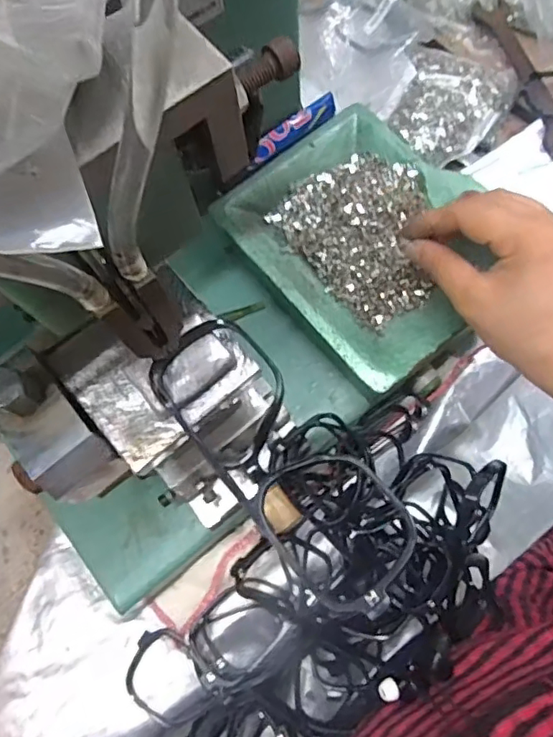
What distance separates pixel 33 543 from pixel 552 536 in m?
0.469

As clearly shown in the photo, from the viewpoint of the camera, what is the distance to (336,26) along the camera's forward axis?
21.90 inches

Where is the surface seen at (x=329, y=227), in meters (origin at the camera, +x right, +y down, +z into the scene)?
(0.041, -0.109, 0.428)

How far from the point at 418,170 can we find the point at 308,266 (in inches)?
4.89

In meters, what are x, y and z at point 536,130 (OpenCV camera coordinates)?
(0.264, -0.242, 0.553)

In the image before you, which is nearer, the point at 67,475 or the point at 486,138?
the point at 67,475

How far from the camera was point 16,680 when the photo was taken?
15.83 inches

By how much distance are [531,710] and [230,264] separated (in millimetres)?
349

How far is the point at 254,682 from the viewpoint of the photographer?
38.7 cm

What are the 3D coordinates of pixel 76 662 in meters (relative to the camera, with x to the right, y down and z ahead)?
(-0.141, 0.208, 0.406)

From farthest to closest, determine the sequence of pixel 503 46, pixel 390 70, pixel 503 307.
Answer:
1. pixel 503 46
2. pixel 390 70
3. pixel 503 307

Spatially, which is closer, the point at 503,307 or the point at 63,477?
the point at 63,477

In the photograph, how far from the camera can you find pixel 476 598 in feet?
1.369

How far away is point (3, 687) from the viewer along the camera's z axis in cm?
40.2

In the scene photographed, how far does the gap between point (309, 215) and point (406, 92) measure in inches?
7.99

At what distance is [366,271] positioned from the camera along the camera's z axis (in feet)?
1.360

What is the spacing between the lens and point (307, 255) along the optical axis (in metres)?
0.426

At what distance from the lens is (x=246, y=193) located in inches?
17.28

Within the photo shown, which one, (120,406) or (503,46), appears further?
(503,46)

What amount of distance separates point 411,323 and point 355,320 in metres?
0.040

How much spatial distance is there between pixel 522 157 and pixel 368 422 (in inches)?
12.81

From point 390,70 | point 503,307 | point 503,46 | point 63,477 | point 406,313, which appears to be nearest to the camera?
point 63,477

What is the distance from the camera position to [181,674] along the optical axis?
0.401 meters
